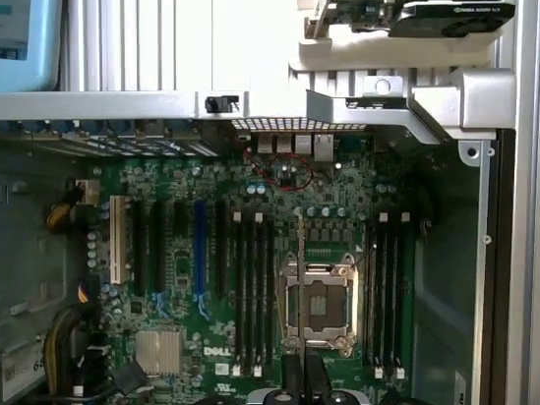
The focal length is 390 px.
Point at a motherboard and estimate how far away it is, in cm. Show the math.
Pixel: (211, 249)
Endpoints: (100, 299), (413, 261)
Span in the image = √((413 − 100)² + (299 − 261)²) = 315 px
Physical span ≈ 31.3 cm
Depth = focal length × physical span ÷ span in the image = 390 × 31.3 ÷ 315 = 38.8 cm
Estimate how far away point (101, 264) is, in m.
0.39
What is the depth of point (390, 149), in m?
0.37
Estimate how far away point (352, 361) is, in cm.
38.3
